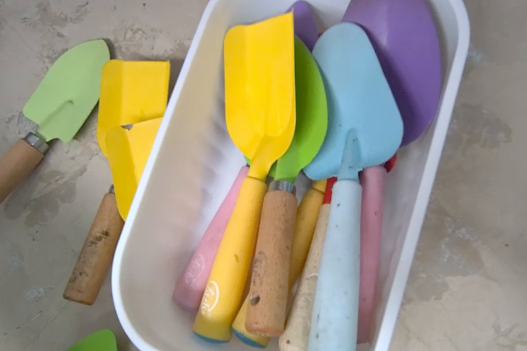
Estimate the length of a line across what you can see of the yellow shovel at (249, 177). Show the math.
Real span ≈ 18.2 cm
Opposite edges: (235, 315), (266, 20)
Span in the image = √((266 − 235)² + (315 − 20)²) = 297 px
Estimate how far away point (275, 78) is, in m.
0.23
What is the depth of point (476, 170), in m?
0.24
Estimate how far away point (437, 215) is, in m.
0.24
